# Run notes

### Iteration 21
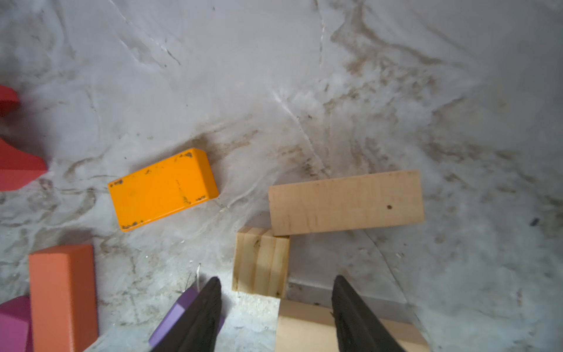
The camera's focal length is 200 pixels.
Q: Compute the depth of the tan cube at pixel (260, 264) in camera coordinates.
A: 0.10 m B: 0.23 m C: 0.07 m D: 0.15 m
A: A
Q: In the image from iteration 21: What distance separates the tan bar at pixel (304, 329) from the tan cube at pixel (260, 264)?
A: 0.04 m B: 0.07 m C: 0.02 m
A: A

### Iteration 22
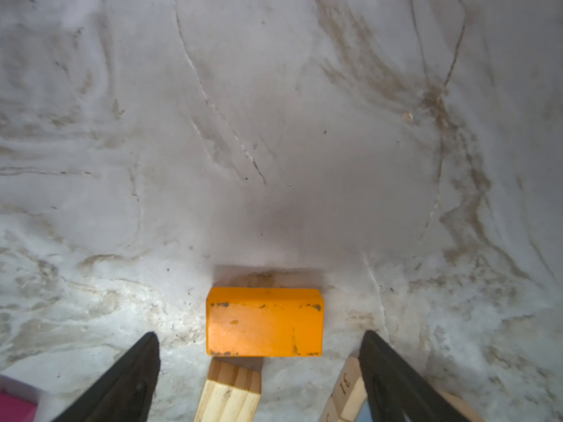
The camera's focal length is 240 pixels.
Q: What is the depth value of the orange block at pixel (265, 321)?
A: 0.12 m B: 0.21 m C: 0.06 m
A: A
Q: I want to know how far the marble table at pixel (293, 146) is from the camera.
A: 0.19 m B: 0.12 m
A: B
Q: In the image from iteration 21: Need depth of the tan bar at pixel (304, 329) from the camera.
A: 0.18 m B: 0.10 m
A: B

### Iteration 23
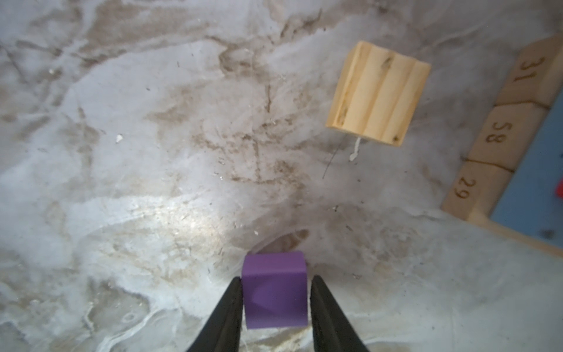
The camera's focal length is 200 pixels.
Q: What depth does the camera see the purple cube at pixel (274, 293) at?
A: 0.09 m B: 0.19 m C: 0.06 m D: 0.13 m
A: A
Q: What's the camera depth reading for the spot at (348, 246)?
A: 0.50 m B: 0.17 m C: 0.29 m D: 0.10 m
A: D
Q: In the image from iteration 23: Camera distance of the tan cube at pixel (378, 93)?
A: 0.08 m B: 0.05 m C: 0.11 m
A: A
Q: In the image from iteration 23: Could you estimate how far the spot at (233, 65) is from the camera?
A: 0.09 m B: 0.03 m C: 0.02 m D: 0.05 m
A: A
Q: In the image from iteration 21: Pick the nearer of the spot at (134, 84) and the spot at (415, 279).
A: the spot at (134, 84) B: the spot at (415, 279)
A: B
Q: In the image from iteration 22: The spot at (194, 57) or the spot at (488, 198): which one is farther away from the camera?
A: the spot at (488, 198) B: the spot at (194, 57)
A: A
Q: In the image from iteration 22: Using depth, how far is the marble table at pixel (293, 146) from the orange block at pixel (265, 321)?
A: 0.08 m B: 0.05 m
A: A
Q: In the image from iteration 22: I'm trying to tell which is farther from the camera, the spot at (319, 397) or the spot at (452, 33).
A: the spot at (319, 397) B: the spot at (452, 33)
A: A
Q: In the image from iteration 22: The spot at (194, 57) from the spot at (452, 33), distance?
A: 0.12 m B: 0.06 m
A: A
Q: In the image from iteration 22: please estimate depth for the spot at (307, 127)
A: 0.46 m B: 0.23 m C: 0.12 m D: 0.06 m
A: C
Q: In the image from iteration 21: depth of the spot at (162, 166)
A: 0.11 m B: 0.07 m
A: A
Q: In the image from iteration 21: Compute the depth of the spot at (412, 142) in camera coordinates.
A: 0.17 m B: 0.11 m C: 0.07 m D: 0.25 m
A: B
